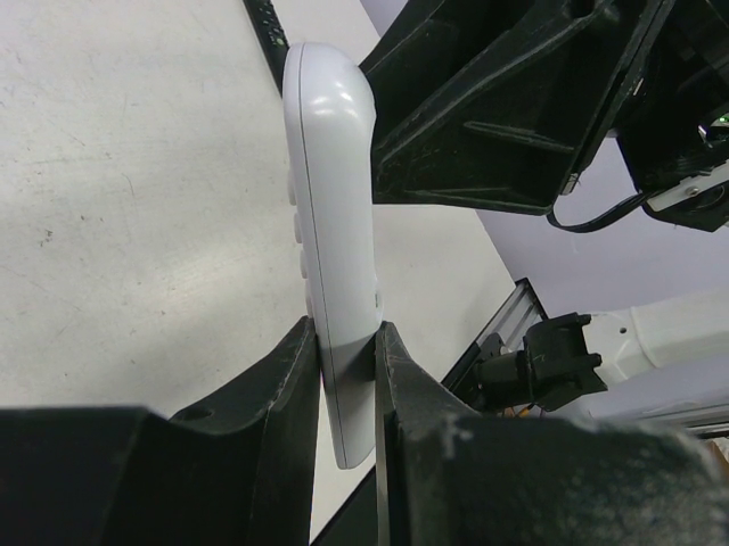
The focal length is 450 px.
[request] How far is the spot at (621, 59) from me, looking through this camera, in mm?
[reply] About 139 mm.
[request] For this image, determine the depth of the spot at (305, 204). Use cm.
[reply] About 10.2 cm.
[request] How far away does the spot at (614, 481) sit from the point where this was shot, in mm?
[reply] About 32 mm.
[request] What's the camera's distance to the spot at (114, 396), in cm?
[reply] About 26.3 cm.
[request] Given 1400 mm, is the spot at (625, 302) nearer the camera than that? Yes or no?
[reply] Yes.
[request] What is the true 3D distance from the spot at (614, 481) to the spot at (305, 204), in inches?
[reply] About 3.3 in.
